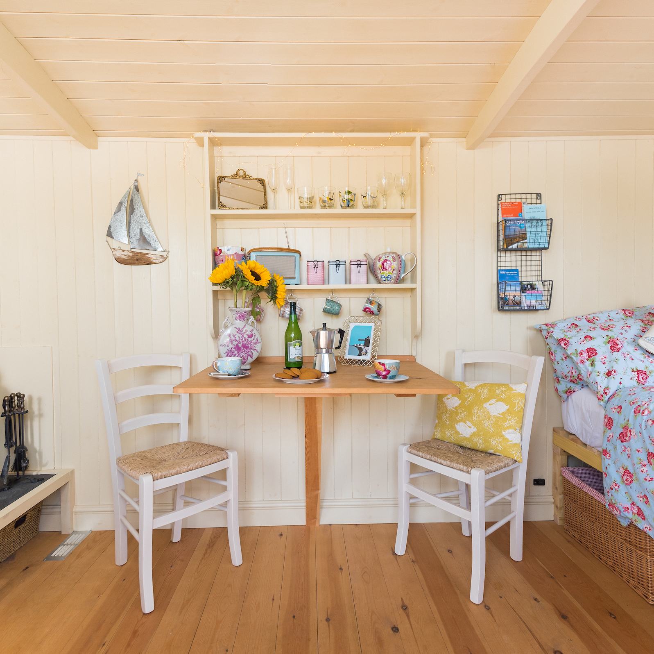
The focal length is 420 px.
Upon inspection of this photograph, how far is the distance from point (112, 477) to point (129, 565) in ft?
1.43

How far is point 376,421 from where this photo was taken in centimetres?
235

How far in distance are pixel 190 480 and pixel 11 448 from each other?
1.02 metres

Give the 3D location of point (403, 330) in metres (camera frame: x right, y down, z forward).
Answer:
(0.43, 0.02, 2.34)

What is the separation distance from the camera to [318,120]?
2.12 metres

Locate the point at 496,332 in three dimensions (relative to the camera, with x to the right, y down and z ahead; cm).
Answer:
(96, 3, 236)

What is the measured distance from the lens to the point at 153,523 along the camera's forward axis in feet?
5.46

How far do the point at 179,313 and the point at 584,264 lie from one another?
2.28 meters

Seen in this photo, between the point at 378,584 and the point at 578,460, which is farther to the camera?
the point at 578,460

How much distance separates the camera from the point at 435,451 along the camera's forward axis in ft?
6.28

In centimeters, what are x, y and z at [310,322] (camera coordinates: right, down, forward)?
(-9, -3, 233)

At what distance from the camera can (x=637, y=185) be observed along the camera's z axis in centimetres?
233

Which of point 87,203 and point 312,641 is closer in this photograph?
point 312,641

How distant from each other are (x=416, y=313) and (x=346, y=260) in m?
0.49

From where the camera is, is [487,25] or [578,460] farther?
[578,460]

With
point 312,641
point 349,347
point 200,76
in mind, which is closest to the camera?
point 312,641

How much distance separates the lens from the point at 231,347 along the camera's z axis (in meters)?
1.99

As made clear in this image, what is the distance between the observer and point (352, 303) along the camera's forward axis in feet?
7.66

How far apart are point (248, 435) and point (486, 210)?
1.84 metres

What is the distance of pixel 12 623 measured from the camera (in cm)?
160

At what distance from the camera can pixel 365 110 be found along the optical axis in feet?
6.69

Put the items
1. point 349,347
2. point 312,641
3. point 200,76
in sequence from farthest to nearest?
point 349,347
point 200,76
point 312,641

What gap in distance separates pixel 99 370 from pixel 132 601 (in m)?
0.98
